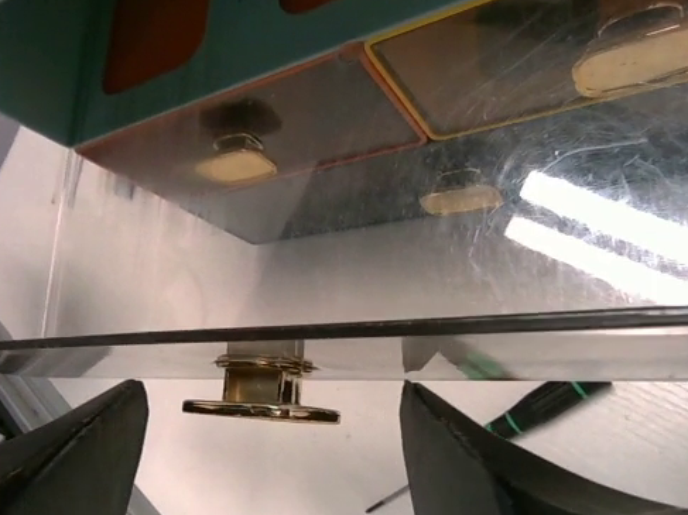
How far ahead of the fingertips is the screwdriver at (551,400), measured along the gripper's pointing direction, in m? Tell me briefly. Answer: 0.062 m forward.
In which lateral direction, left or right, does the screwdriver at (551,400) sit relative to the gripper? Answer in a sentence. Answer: The answer is right.
